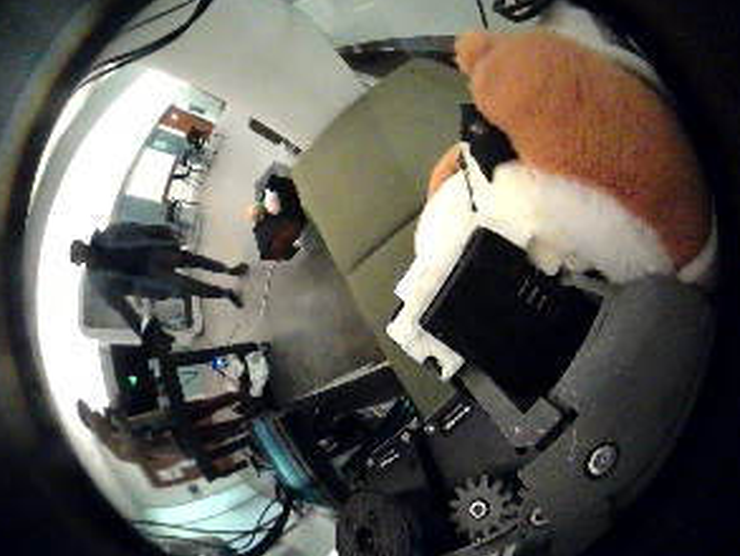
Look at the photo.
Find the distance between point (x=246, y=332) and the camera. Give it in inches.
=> 64.2in.
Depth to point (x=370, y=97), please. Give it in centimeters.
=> 53.9cm.
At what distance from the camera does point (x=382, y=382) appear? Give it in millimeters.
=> 598mm.
